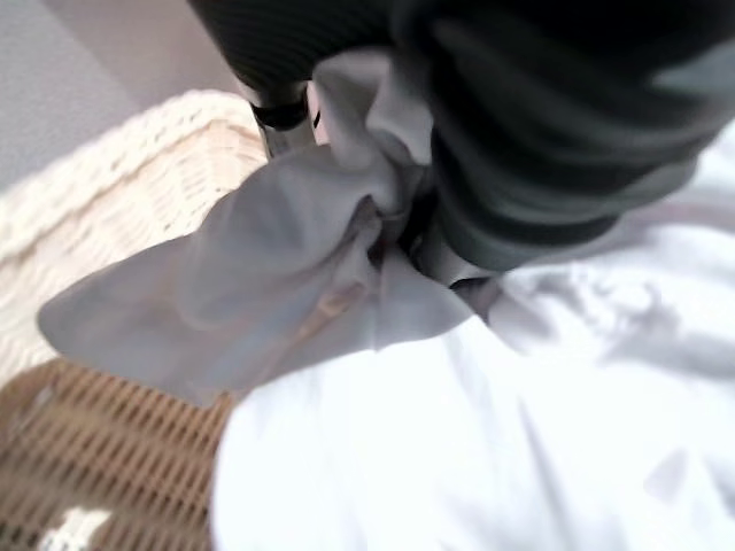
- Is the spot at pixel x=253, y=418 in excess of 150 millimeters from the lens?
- no
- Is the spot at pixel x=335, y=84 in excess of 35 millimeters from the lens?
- yes
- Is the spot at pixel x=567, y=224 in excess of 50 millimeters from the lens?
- yes
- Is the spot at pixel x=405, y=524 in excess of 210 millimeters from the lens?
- no
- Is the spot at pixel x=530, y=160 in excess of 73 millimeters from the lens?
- no
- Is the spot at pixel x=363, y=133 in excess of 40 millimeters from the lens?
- yes
